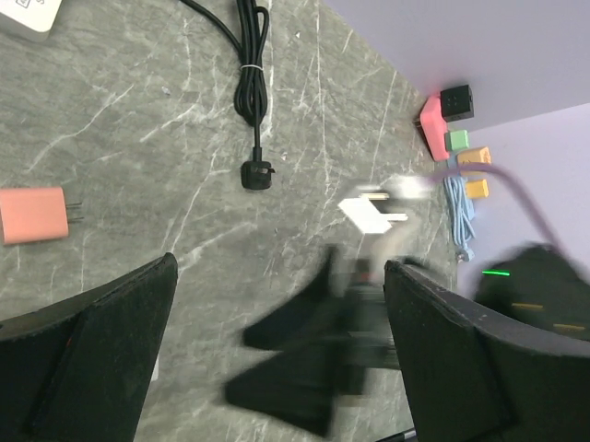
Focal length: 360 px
How far does the camera sit from the spot at pixel (385,157)?
Options: 27 centimeters | 69 centimeters | 43 centimeters
69 centimeters
How long would a straight line from the spot at pixel (147,301) to the spot at pixel (410,94) be?
Options: 78 centimeters | 185 centimeters | 285 centimeters | 120 centimeters
78 centimeters
How far would I have to move to get from the spot at pixel (450,331) to the spot at pixel (15,417) in a straight line?
Options: 18 centimeters | 36 centimeters | 9 centimeters | 5 centimeters
9 centimeters
how far away is the spot at pixel (147,301) from the camera in this shot
Options: 19 centimeters | 12 centimeters
12 centimeters
depth check: the spot at pixel (410,94) vs the spot at pixel (450,331), which is farther
Options: the spot at pixel (410,94) | the spot at pixel (450,331)
the spot at pixel (410,94)
What's the distance from my viewpoint to the spot at pixel (284,350)?
Options: 22 centimeters | 11 centimeters
22 centimeters
Which is nearest the camera out of the spot at pixel (523,52) and the spot at pixel (15,417)?
Options: the spot at pixel (15,417) | the spot at pixel (523,52)
the spot at pixel (15,417)
